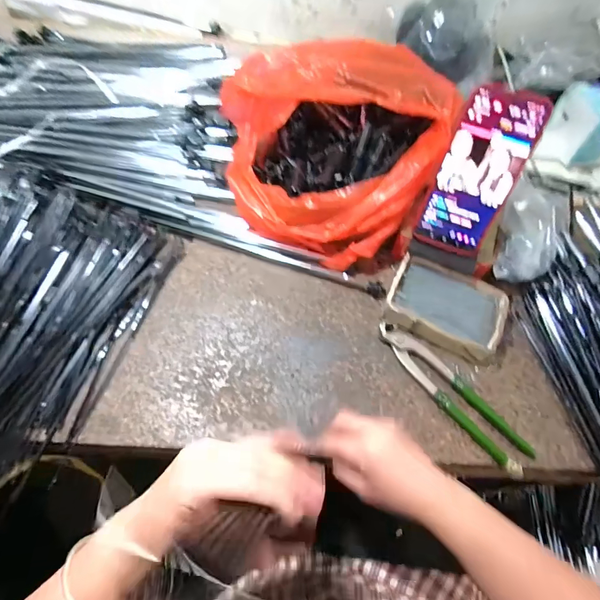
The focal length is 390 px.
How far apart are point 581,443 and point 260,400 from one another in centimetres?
34.7

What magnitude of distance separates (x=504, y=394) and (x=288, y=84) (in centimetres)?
42.5

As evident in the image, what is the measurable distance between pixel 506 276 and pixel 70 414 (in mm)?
513

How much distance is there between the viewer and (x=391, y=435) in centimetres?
34.2

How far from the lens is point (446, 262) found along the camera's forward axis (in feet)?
1.542

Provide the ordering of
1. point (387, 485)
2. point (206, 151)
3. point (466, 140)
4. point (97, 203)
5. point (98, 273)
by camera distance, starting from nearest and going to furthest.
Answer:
point (387, 485) → point (466, 140) → point (98, 273) → point (97, 203) → point (206, 151)

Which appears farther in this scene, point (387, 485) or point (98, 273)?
point (98, 273)

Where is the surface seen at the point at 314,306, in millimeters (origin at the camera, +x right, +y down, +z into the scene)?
(18, 8, 474)

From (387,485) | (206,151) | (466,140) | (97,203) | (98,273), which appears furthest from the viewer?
(206,151)

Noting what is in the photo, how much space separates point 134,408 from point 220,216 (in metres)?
0.267

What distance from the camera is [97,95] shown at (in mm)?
560

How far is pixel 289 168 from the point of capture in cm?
49.8

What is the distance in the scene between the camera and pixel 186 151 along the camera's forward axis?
542 millimetres

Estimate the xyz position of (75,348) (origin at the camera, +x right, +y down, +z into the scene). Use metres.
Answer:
(-0.243, 0.053, 0.416)

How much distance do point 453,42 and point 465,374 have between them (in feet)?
1.499

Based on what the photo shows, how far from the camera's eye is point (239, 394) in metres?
0.418

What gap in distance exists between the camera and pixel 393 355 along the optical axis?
17.69 inches

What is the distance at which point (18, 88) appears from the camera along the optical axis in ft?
1.798

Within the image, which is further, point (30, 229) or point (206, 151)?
point (206, 151)

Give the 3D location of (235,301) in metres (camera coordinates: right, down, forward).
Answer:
(-0.079, 0.002, 0.469)

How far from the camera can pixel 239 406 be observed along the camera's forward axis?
1.354 feet

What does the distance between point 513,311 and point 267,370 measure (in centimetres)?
31.9

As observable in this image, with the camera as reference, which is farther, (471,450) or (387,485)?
(471,450)
